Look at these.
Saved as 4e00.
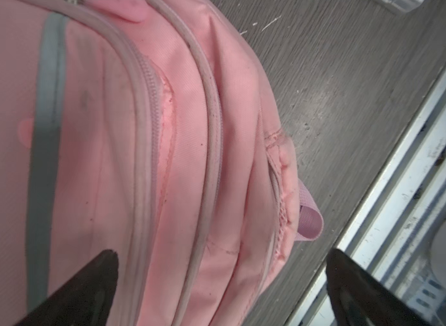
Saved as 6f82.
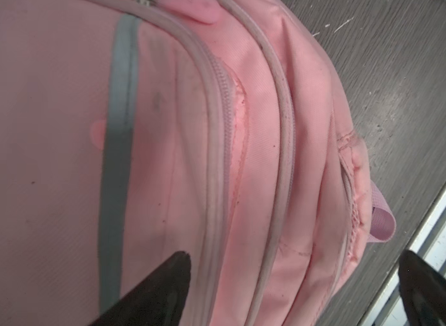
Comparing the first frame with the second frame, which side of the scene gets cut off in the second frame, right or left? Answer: right
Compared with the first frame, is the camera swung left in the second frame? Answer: yes
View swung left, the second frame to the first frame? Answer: no
